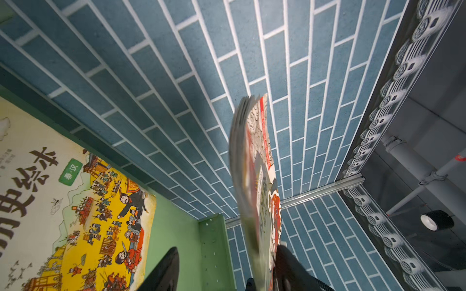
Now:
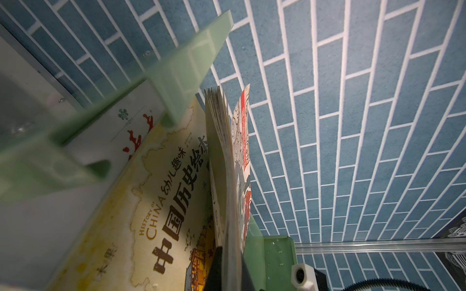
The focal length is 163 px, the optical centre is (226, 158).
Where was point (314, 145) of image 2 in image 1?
[219, 127]
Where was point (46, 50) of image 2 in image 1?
out of view
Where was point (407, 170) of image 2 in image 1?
[299, 134]
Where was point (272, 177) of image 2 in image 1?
[194, 164]
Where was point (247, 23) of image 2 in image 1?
[85, 6]
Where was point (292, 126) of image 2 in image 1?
[190, 113]
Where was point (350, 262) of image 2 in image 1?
[283, 217]
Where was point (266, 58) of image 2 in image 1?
[130, 46]
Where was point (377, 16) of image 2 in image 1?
out of view
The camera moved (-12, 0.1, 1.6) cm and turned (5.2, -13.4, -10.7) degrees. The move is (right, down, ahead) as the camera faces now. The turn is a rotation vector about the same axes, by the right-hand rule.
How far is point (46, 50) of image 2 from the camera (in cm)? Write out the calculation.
Same point in image 1: out of view, so can't triangulate
Estimated depth: about 30.3 cm
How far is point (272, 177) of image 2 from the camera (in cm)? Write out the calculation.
Same point in image 1: (194, 164)
Lens distortion: small
Corrected for the turn = (194, 164) rotated by (-5.2, 13.4, 10.7) degrees = (230, 176)
Parallax in x = 230 - 272 = -42 px
Pixels from centre = 230 - 226 = 4 px
Depth = (focal length * move right - pixels from centre * move ahead) / parallax = (163 * (-12) - 4 * 1.6) / (-42) = (-1956 - 6.4) / (-42) = -1962.4 / (-42) = 46.7 cm
